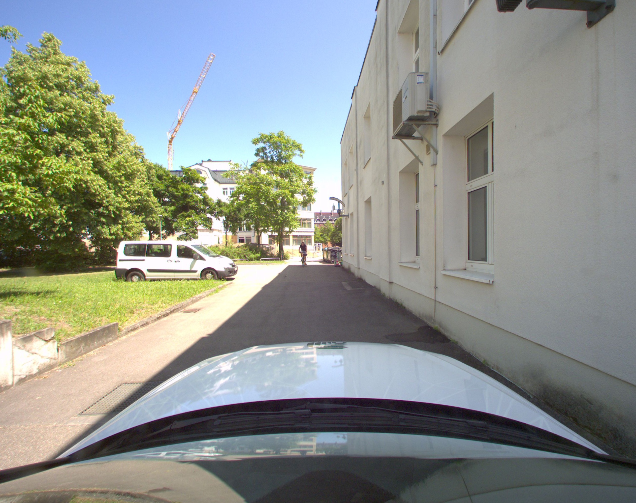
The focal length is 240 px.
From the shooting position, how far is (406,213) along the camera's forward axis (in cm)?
614

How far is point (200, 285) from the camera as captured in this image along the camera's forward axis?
9.21 meters

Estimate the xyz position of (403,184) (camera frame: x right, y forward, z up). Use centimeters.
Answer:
(219, 615, 168)

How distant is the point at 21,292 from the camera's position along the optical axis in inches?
234

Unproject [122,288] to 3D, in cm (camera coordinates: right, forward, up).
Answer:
(-618, 792, -117)

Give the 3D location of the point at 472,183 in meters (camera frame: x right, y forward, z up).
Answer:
(2.51, 3.87, 1.08)

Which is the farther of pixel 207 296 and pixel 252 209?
pixel 252 209

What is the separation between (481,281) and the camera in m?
3.04

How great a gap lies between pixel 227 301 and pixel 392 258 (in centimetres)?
486

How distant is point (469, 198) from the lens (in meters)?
4.16

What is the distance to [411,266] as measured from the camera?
5.23 m

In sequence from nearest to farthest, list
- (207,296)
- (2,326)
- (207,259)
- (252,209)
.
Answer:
(2,326) → (207,296) → (207,259) → (252,209)

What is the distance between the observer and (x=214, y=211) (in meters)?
27.1

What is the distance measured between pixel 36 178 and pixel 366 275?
9374 millimetres

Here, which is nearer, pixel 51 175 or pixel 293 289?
pixel 51 175

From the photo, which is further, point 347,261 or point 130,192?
point 130,192

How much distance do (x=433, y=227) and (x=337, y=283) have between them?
20.1 ft

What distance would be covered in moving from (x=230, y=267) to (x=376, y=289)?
687 centimetres

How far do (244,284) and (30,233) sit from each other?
15.1 meters

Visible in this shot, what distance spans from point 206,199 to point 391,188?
2489 cm

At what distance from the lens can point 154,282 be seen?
32.3 feet

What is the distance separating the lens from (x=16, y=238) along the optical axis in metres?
13.4

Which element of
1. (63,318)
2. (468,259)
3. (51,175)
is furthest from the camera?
(51,175)
